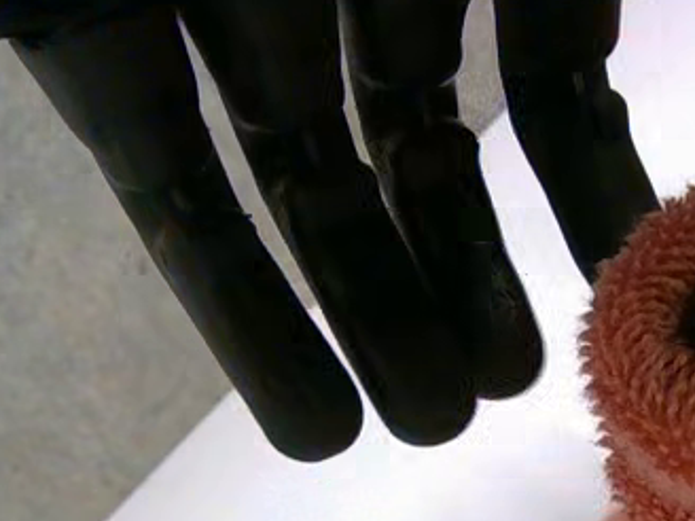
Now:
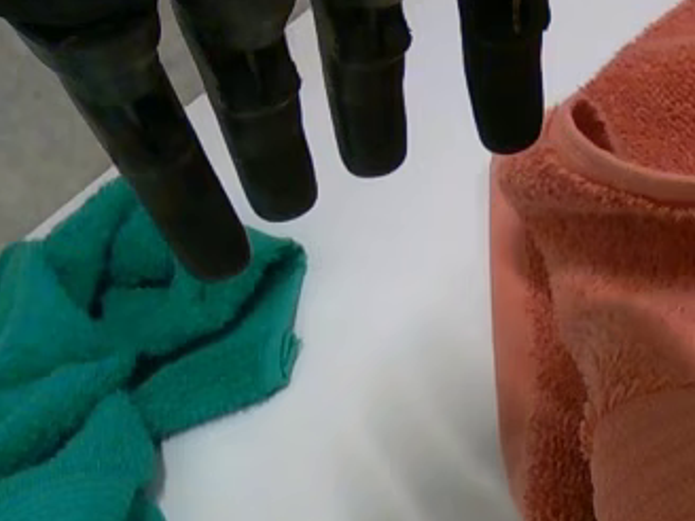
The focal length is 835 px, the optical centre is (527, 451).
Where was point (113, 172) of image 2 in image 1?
out of view
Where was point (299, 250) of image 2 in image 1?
out of view
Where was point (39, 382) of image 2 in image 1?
out of view
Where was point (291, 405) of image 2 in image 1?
out of view
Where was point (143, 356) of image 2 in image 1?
out of view
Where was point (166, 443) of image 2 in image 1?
out of view
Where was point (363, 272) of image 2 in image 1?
out of view
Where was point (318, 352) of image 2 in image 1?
out of view
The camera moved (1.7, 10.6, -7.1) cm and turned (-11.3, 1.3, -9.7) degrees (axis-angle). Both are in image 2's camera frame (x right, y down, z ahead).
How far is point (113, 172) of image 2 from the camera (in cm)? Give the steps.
In image 1: out of view, so can't triangulate
Depth by eye ≈ 63.1 cm
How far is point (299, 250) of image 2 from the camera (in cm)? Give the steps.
In image 1: out of view, so can't triangulate
Depth by eye ≈ 36.8 cm
